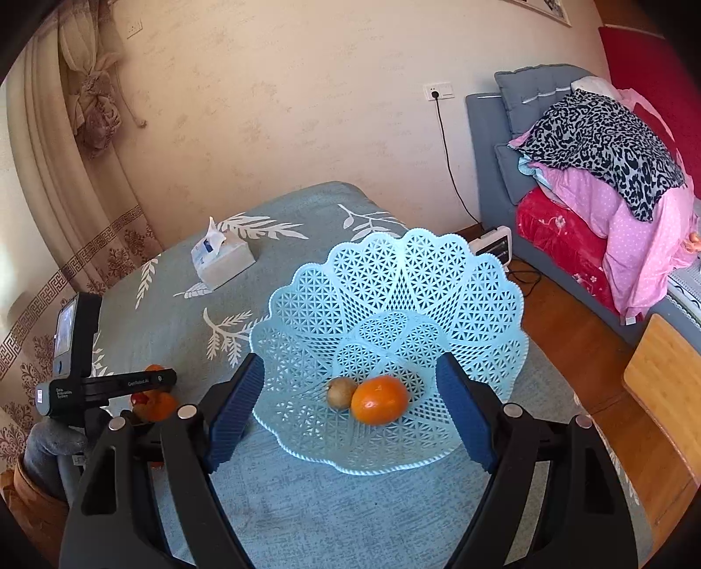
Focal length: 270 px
> Taking depth into account, what's the distance between the point at (164, 392) and the point at (200, 268)? Roughly is fine. Answer in a sentence.
Measured in 3D, the distance from the point at (164, 392) to the point at (200, 268) is 8 inches.
> Please tell me the depth of the point at (410, 314) as seen from the camera. Roughly is fine. Answer in a sentence.
Relative to the camera, the point at (410, 314) sits at a depth of 10 inches.
> Pick the farther one: the point at (228, 246) or the point at (460, 130). Answer in a sentence.
For the point at (228, 246) versus the point at (460, 130), the deeper object is the point at (460, 130).
> Estimate the distance from the camera to the point at (445, 297). Roughly is fine. Answer in a sentence.
The point at (445, 297) has a depth from the camera of 9 inches.
